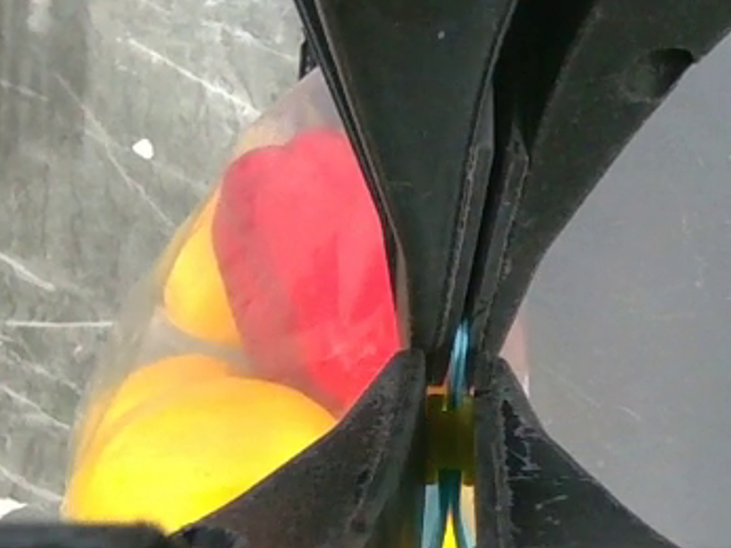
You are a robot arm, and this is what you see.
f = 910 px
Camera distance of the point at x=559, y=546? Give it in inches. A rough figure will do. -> 3 inches
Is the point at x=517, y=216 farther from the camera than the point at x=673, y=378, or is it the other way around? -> the point at x=673, y=378
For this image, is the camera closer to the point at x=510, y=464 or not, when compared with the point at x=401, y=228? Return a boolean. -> true
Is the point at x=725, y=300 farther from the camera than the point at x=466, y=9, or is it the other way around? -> the point at x=725, y=300
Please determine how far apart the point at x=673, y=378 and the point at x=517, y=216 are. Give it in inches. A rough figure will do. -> 17 inches
